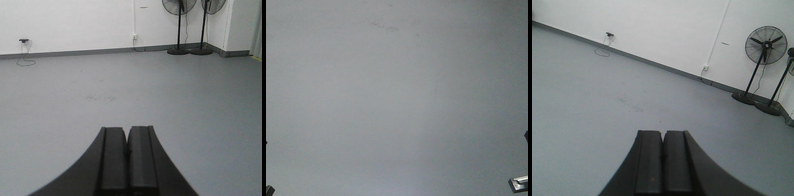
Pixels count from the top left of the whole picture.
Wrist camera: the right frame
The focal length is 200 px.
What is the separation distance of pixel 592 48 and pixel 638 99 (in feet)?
7.480

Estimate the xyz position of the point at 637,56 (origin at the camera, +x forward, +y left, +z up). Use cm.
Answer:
(421.2, 49.2, 71.7)

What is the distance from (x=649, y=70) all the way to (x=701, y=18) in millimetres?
1339

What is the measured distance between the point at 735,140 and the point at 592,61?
2.508m

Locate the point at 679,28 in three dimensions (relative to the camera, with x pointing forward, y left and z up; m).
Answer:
(3.795, -0.354, 1.166)

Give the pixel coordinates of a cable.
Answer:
(701, 74)

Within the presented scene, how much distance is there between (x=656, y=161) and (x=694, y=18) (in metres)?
3.858

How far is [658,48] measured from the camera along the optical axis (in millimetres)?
4032

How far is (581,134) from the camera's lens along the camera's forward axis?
1.591 m

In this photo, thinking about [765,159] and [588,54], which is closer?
[765,159]

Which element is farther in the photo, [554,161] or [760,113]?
[760,113]

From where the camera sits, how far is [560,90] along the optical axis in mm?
2184

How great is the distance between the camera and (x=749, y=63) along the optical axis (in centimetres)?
360.6

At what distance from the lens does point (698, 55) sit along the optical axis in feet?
12.570

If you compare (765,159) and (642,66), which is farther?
(642,66)

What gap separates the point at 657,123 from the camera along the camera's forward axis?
6.723ft

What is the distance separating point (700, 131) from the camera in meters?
2.116

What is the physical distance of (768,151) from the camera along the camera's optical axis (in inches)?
82.03
